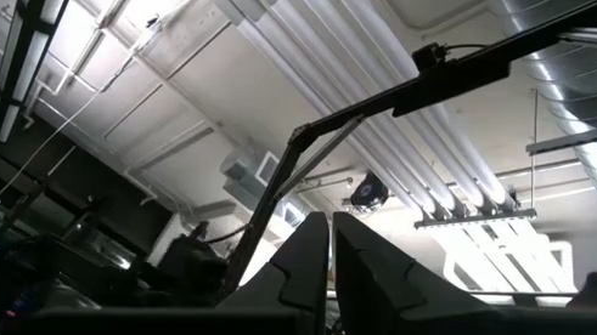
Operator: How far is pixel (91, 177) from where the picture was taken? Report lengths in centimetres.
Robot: 386 cm
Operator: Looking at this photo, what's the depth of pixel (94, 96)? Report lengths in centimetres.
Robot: 323 cm
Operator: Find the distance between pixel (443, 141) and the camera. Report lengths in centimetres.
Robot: 177 cm
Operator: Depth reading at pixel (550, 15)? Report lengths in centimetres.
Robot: 123 cm
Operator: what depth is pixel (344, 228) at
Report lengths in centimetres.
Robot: 9 cm
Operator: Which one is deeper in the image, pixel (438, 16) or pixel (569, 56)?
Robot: Pixel (438, 16)
